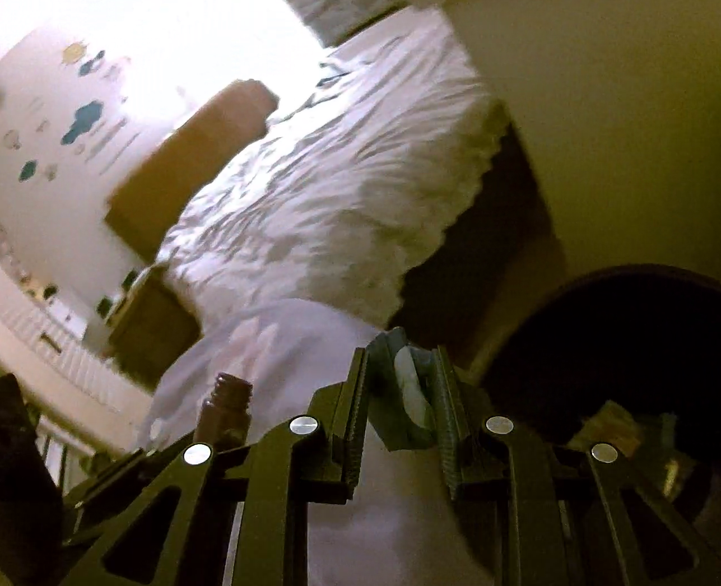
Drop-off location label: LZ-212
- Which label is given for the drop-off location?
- LZ-212
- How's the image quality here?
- Grainy and soft, blown out at upper left
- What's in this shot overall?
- A gripper holds a small crumpled dark blue-green item over a pale surface beside a dark round container, with an unmade bed and a decorated wall behind.
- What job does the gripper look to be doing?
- Probably putting trash in a bin
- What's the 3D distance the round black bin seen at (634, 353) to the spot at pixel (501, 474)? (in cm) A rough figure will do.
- roughly 34 cm
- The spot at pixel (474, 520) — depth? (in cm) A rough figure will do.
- roughly 20 cm
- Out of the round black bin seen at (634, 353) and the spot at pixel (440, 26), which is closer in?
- the round black bin seen at (634, 353)
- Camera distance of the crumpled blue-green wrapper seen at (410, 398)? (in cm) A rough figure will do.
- roughly 11 cm
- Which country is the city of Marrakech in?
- Morocco
